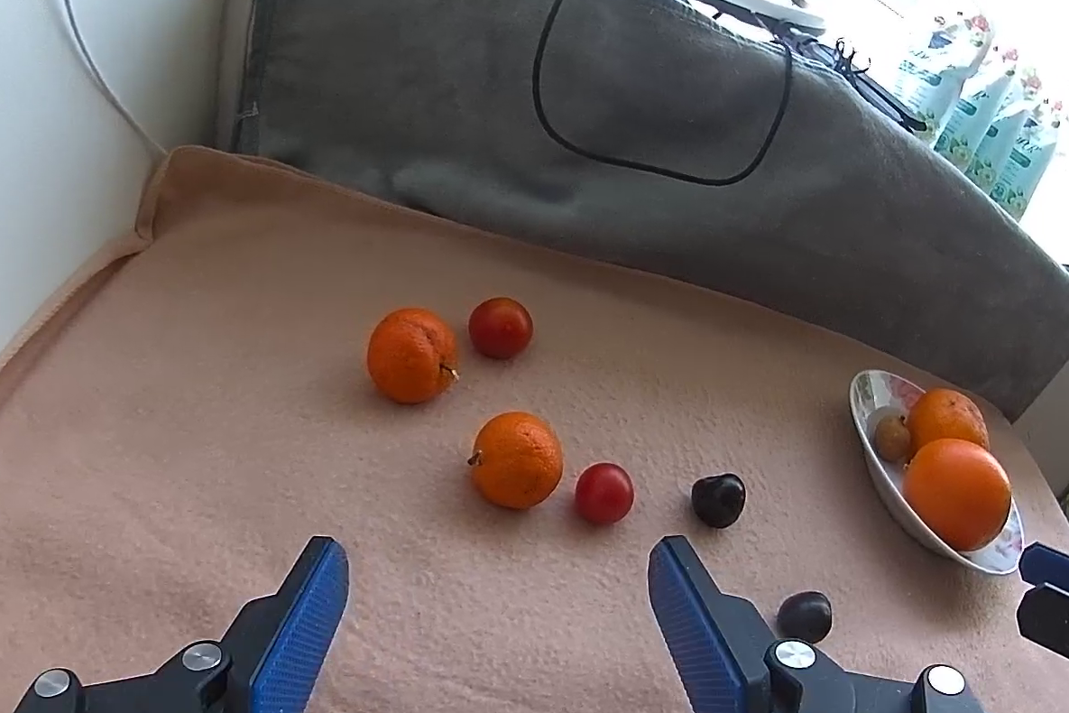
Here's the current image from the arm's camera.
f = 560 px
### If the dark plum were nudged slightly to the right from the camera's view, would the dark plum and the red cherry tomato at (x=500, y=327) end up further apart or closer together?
further apart

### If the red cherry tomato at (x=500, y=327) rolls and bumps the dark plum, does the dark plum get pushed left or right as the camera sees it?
right

